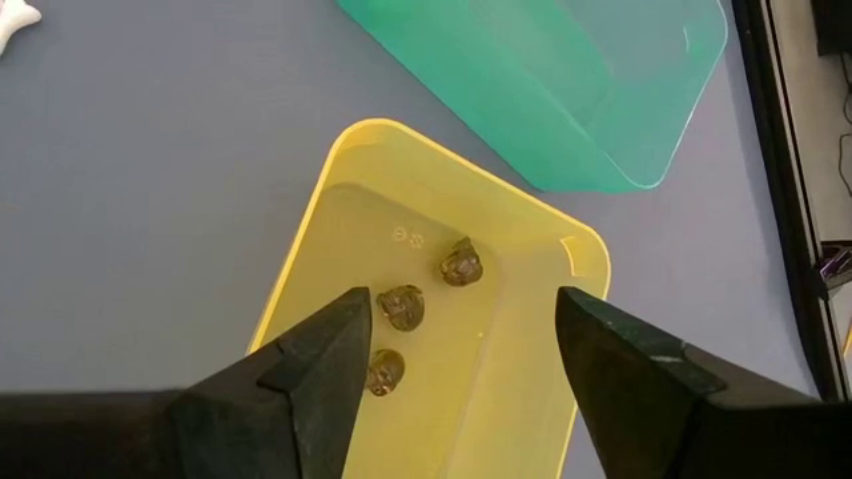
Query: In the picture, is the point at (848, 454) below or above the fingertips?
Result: The point at (848, 454) appears below the fingertips in the picture.
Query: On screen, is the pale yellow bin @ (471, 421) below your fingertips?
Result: Yes.
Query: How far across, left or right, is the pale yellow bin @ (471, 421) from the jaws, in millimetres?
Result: Probably 13 mm to the right.
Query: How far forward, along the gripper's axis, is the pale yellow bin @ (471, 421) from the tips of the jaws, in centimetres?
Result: 7.3 cm.
